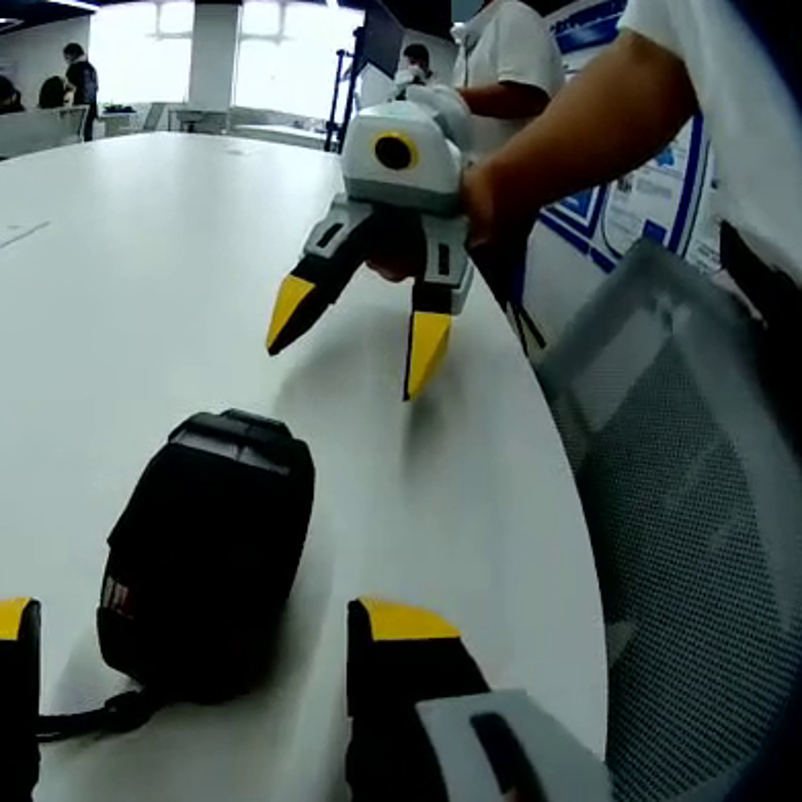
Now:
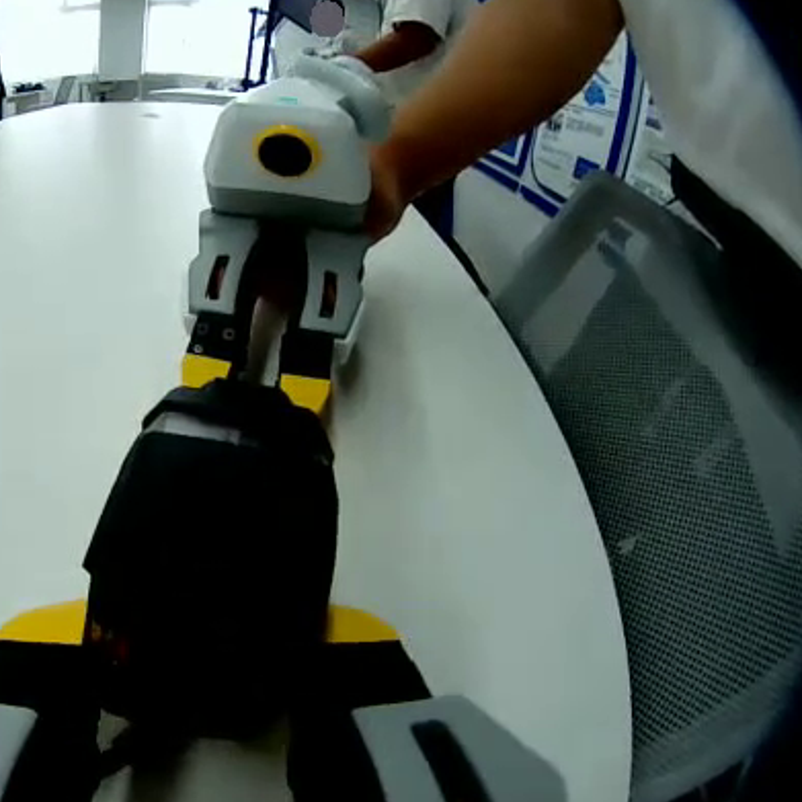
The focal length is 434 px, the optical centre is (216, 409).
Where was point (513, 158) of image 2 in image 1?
[585, 220]
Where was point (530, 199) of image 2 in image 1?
[598, 262]
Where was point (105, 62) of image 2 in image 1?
[195, 92]
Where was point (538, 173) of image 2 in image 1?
[608, 235]
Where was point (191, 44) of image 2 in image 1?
[280, 81]
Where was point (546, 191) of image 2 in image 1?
[614, 254]
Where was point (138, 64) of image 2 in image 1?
[227, 97]
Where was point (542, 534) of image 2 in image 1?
[554, 583]
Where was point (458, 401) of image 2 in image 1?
[492, 452]
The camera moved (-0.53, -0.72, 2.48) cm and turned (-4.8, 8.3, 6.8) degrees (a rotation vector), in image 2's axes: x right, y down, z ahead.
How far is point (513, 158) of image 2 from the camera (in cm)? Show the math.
Match in image 1: (585, 220)
Lens distortion: too large to triangulate
Depth: about 166.8 cm
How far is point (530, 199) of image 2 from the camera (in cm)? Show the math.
Match in image 1: (598, 262)
Lens distortion: too large to triangulate
Depth: about 156.0 cm
